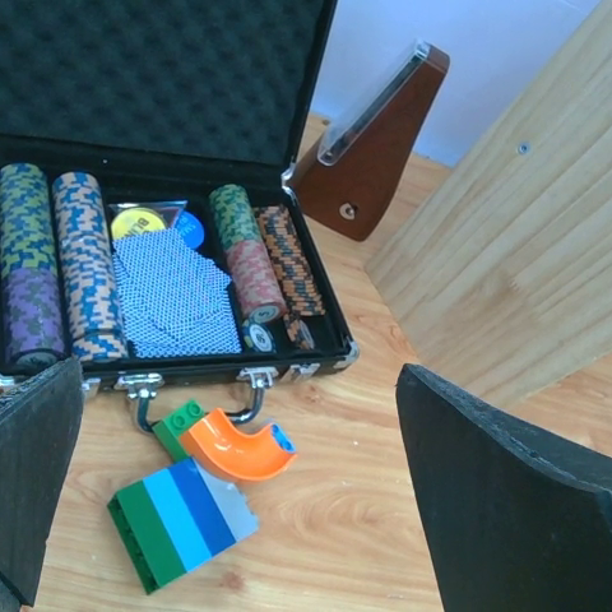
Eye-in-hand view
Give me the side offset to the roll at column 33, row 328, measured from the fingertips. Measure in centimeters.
left: 14.0 cm
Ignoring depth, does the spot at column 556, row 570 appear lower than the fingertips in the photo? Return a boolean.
true
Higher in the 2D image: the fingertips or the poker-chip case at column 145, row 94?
the poker-chip case at column 145, row 94
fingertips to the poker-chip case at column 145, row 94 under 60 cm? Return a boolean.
true
